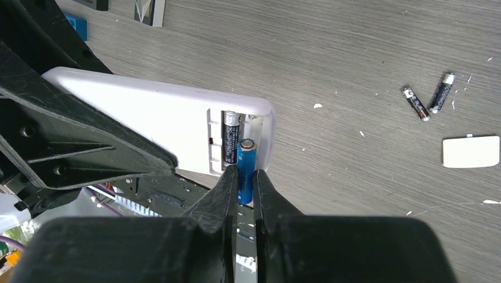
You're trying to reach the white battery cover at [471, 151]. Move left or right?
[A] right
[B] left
A
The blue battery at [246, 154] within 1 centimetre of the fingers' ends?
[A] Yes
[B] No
B
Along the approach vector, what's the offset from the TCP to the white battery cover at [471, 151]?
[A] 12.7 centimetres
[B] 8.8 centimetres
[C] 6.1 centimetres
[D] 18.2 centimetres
B
